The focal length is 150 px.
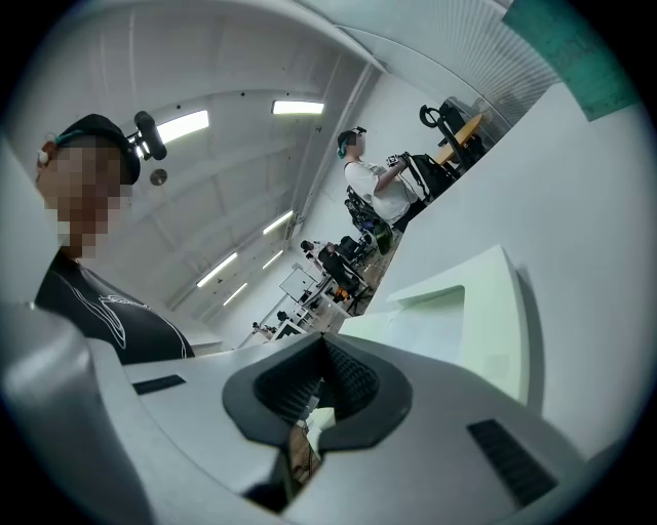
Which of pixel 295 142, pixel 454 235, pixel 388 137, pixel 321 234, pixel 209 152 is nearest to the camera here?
pixel 454 235

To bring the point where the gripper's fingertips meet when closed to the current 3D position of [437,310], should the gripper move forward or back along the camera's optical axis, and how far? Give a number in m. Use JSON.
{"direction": "forward", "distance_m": 0.139}

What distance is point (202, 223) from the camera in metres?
3.153

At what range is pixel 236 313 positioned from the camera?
18.025 feet

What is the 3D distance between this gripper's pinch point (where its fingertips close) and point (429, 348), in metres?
0.219

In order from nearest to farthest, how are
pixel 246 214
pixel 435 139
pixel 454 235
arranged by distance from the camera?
pixel 454 235
pixel 435 139
pixel 246 214

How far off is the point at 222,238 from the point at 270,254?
7.705ft

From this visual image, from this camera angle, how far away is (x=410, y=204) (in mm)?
1174

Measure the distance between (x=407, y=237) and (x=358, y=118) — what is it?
14.062 feet

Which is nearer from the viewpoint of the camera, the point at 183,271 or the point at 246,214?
the point at 183,271

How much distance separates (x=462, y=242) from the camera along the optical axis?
1.029ft

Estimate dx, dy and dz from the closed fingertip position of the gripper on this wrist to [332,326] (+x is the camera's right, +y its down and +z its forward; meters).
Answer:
(0.122, 1.438, 3.271)

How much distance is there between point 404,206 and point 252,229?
5058 mm

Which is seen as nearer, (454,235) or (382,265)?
(454,235)

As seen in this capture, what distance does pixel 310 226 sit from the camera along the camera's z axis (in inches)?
262.71

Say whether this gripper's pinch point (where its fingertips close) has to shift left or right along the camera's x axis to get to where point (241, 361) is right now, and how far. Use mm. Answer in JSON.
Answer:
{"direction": "left", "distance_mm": 36}

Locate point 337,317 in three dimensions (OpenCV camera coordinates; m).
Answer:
(0.239, 1.323, 3.525)

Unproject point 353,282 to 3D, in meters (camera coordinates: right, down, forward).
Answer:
(0.450, 0.362, 2.590)

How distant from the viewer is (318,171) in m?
4.176

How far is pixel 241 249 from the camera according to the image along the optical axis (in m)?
4.875

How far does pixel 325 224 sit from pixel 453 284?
6049 mm

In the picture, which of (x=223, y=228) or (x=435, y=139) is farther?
(x=223, y=228)

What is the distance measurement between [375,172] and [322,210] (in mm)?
4796

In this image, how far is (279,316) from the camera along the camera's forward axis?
18.084ft

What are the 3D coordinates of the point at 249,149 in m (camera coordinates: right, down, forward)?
(-1.728, -2.519, 2.837)

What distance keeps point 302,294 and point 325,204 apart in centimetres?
347.5

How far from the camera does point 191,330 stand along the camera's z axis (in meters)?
3.718
